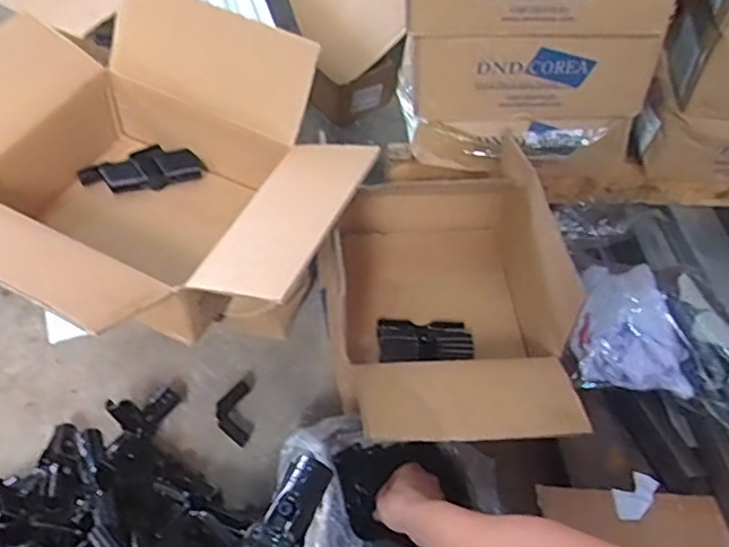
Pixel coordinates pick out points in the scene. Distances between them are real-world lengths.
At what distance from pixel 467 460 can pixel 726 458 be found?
36.4cm

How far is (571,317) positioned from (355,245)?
0.353m

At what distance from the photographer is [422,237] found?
109.3cm

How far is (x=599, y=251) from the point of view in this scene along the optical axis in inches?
42.77

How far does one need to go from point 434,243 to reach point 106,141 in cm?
54.2

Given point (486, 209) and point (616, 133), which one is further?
point (486, 209)

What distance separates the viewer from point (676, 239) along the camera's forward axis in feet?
3.382

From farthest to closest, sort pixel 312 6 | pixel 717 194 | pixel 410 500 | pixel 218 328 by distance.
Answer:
pixel 312 6, pixel 717 194, pixel 218 328, pixel 410 500

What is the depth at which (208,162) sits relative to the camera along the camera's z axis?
1.015 meters

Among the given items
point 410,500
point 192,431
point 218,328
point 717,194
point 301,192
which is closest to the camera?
point 410,500

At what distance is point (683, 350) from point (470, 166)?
398 millimetres

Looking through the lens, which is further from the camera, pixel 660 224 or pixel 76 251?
pixel 660 224

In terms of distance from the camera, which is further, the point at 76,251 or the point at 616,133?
the point at 616,133

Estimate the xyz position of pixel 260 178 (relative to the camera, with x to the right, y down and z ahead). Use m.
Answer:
(-0.154, -0.141, 0.989)

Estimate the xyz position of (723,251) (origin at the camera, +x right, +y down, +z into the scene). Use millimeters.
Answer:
(579, -35, 1077)

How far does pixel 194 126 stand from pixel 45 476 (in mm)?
512

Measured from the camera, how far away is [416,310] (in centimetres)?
100.0

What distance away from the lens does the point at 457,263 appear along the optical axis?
1079 mm

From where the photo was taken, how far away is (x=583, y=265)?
3.588ft

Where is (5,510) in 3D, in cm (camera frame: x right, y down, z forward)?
(-42.9, 28.2, 79.7)

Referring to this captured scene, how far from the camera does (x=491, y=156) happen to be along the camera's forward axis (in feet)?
3.251

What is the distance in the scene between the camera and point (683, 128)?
3.192ft

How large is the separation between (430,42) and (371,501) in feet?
1.938
